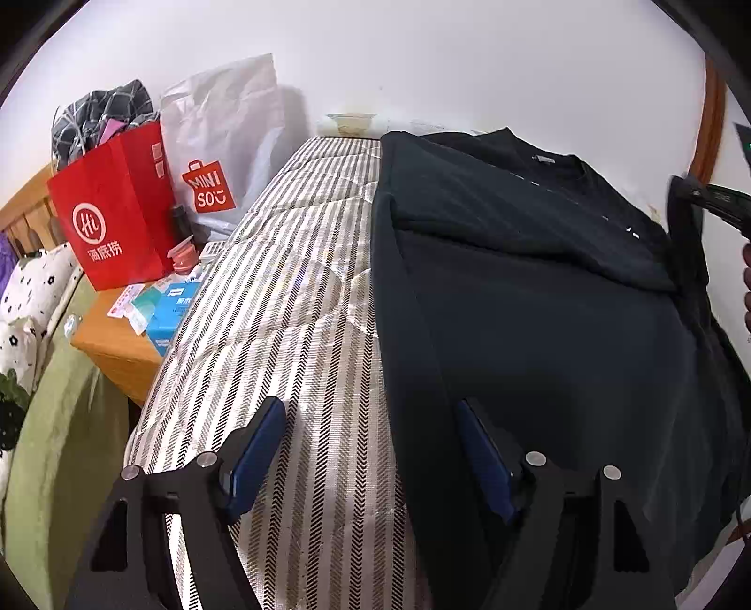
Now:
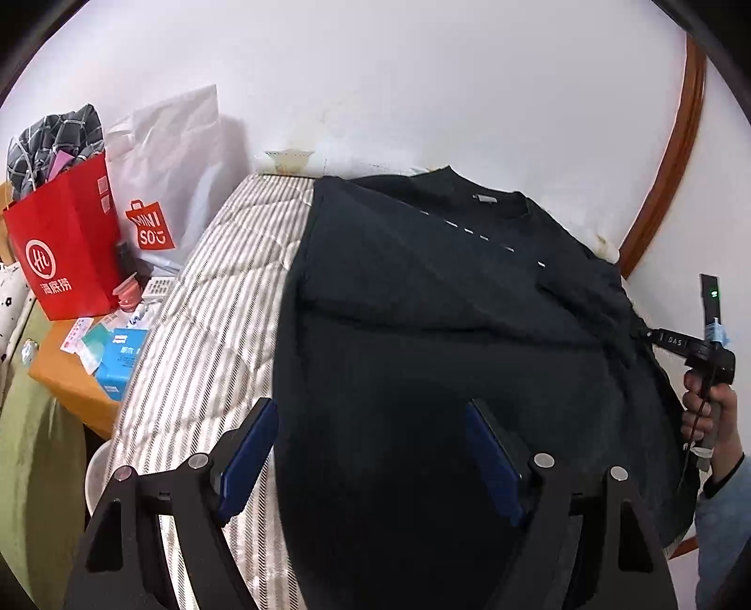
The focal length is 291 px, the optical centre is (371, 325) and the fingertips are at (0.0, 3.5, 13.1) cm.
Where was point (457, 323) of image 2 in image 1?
[546, 248]
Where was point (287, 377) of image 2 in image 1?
[393, 278]
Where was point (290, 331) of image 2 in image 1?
[389, 239]
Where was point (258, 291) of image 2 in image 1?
[342, 216]
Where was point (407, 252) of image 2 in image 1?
[486, 189]
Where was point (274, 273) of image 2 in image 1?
[357, 204]
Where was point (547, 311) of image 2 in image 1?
[621, 251]
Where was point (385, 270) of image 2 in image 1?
[470, 200]
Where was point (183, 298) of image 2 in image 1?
[258, 224]
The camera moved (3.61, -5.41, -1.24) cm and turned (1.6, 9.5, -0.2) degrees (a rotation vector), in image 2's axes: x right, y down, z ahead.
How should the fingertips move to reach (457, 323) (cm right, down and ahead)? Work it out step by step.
Same point in image 1: (546, 248)
Lens distortion: too large to triangulate
Depth by eye ≈ 23.6 cm
Right of the camera ≈ 7.2 cm
Down from the camera ≈ -0.2 cm
From the fingertips = (right, down, depth) - fingertips = (7.2, -0.2, 23.6) - (0.0, 3.5, 13.1) = (7.2, -3.7, 10.5) cm
Would closing now pinch that exact spot? no
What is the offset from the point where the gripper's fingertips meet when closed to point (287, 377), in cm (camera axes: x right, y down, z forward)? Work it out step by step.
Same point in image 1: (393, 278)
Lens distortion: small
With the camera's turn undone = (393, 278) rotated by (-1.6, -9.5, 0.2) degrees = (345, 286)
Disparity in y = 286 - 377 = -91 px
Pixels from centre = 286 - 325 = -39 px
Depth = (focal length × move down - pixels from centre × move ahead) / disparity = (291 × (-5.41) - (-39) × (-1.24)) / (-91) = (-1574.31 - 48.36) / (-91) = -1622.67 / (-91) = 17.8 cm
Right of the camera ≈ -5.3 cm
Down from the camera ≈ 3.3 cm
From the fingertips = (right, down, depth) - fingertips = (-5.3, 3.3, 17.8) - (0.0, 3.5, 13.1) = (-5.3, -0.2, 4.7) cm
Would closing now pinch that exact spot? no
